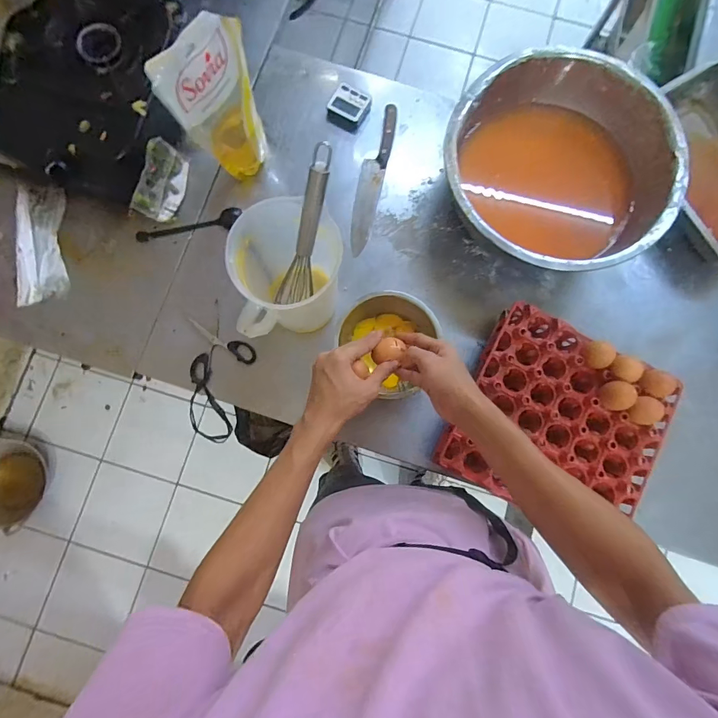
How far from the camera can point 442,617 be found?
0.295m

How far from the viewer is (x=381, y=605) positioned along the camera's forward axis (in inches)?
12.19

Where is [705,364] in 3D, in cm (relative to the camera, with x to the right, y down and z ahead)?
(64.7, 0.9, 73.4)

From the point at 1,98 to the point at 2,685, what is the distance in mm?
1990

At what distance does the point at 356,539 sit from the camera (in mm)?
454

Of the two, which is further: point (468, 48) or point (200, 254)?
point (468, 48)

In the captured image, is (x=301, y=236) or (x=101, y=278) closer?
(x=301, y=236)

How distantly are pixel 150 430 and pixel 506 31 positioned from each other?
97.40 inches

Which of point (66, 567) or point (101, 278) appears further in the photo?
point (66, 567)

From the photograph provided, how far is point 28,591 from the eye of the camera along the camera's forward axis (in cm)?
151.2

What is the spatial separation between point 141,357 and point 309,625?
563mm

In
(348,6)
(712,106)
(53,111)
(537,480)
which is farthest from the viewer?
(348,6)

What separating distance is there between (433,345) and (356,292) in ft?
0.817

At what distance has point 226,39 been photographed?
531 millimetres

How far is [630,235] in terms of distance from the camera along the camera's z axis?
2.295ft

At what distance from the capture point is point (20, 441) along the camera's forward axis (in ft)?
5.073

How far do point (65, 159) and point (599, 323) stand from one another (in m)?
0.988

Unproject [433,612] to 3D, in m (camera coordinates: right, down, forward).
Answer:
(0.057, 0.194, 0.300)

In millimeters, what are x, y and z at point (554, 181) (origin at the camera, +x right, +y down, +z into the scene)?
(436, -395, 876)

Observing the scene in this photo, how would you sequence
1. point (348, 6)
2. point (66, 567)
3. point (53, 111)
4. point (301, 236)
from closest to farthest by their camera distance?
point (301, 236)
point (53, 111)
point (66, 567)
point (348, 6)

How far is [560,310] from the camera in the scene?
728mm

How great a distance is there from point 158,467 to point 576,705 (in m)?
1.640

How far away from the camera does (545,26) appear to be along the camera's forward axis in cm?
192.9
